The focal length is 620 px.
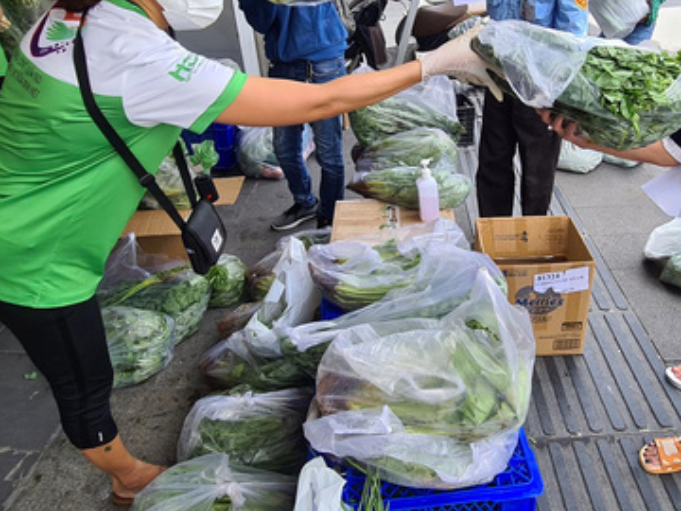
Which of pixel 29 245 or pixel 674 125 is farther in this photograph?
pixel 29 245

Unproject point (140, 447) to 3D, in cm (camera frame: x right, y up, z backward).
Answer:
(-74, -73, -267)

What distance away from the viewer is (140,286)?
10.5 ft

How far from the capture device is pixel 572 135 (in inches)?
68.0

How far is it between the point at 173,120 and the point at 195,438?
3.73ft

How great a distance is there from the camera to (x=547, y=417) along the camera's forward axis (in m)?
2.49

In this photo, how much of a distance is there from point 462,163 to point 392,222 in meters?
2.14

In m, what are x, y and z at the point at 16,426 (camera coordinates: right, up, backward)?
(-1.25, -0.66, -2.83)

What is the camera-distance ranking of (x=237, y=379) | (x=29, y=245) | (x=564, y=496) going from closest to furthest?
1. (x=29, y=245)
2. (x=564, y=496)
3. (x=237, y=379)

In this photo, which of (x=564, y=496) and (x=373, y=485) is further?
(x=564, y=496)

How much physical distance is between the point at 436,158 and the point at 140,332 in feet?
5.30

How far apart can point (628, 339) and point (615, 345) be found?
0.08 metres

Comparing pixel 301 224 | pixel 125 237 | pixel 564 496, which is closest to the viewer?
pixel 564 496

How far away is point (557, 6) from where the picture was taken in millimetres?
2868

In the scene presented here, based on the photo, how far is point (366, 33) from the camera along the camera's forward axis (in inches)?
216

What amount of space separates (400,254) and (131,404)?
137 centimetres

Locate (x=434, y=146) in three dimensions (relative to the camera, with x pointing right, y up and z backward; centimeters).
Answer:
(52, 59, -325)

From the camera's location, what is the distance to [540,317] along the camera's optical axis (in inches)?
105

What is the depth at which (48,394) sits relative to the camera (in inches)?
117

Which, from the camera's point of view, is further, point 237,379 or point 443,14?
point 443,14

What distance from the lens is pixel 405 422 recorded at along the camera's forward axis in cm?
165

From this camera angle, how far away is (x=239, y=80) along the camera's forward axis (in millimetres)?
1608

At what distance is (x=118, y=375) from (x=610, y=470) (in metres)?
2.04
